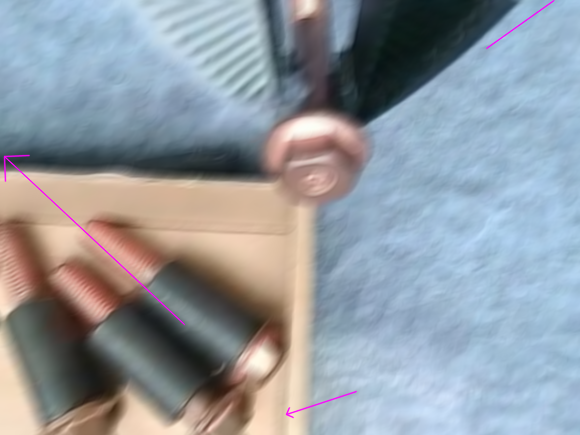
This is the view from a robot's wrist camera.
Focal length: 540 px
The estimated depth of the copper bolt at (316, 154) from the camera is 4.2 inches.
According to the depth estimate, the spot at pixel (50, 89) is 7.7 inches from the camera.
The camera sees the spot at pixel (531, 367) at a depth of 6.5 inches.
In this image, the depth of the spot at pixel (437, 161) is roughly 7.2 inches.
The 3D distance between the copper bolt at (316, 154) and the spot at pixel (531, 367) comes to 4.2 inches.
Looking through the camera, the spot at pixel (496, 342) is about 6.6 inches away.
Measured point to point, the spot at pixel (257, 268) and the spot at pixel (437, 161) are 2.8 inches apart.
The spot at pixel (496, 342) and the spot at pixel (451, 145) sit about 2.6 inches from each other.
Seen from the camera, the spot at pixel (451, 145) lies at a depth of 7.3 inches.
